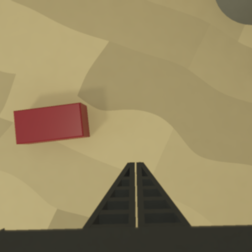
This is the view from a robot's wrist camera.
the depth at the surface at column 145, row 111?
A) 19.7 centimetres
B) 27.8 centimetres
B
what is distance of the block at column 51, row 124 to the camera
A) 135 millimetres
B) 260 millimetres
B
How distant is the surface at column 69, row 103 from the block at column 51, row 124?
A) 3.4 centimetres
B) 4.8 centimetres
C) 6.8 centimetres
A
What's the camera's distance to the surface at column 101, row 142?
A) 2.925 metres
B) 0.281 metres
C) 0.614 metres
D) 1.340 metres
B
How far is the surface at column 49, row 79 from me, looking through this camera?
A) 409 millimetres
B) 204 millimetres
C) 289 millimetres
C
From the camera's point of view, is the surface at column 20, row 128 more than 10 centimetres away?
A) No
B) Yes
B
